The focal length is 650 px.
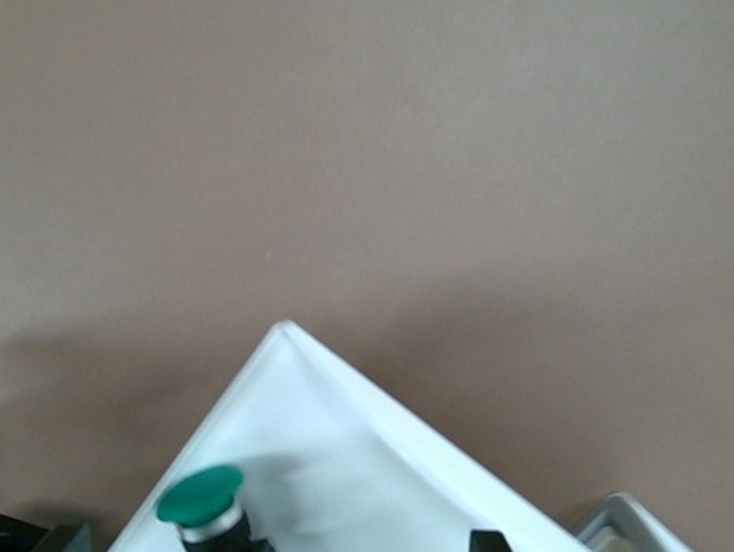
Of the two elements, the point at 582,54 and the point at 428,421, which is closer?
the point at 582,54

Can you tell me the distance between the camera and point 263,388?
276mm

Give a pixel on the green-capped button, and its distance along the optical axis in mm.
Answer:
[218,539], 251 mm

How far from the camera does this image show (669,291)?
13.41 inches

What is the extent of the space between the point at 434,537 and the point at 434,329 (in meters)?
0.109

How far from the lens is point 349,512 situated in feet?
0.943

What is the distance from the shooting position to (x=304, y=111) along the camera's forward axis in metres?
0.346

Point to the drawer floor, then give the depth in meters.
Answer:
(366, 467), 0.283 meters

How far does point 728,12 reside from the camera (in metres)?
0.325

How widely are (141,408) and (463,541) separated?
198 millimetres

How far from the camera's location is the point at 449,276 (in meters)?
0.348

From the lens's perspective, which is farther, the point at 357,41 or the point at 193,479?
the point at 357,41

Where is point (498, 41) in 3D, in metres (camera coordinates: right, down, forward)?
(0.065, -0.117, 0.335)

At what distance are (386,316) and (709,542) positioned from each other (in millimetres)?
213

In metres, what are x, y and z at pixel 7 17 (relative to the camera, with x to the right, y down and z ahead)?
(-0.199, -0.143, 0.353)

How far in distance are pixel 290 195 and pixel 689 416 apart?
9.49 inches

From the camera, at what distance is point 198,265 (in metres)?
0.358

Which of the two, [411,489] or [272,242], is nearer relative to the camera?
[411,489]

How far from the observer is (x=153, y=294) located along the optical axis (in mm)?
362
